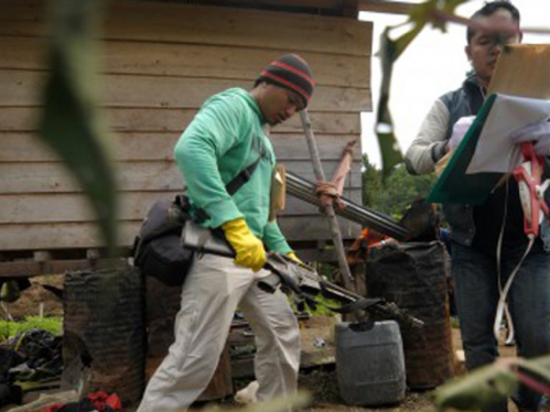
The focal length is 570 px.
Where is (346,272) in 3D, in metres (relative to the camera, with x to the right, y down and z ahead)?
(0.54, 0.51, 4.27)

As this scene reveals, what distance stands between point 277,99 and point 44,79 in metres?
2.60

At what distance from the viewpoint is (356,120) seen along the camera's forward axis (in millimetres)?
4806

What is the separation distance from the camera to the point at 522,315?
2.14 metres

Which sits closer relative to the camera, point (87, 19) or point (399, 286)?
point (87, 19)

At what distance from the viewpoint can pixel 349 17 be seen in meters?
4.84

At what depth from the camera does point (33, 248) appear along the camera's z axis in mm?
4251

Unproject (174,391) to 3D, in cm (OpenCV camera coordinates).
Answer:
(-46, 86, 264)

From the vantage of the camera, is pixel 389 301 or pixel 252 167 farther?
pixel 389 301

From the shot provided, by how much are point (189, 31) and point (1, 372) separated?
3.06m

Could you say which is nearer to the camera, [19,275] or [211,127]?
[211,127]

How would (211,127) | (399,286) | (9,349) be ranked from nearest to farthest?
(211,127)
(399,286)
(9,349)

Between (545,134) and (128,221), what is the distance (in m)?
3.21

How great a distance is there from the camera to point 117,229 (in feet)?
0.81

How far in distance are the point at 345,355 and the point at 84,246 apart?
6.85 feet

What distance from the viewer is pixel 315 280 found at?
8.83 ft

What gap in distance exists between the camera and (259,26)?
4.84 meters

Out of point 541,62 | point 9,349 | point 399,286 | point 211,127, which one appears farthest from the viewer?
point 9,349

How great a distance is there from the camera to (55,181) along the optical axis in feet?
14.1

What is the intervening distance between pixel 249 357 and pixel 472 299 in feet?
9.04

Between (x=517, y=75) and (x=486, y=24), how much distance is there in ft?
4.77

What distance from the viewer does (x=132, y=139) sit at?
172 inches

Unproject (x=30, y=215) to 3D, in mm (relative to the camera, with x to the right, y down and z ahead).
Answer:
(-1780, 68, 4245)
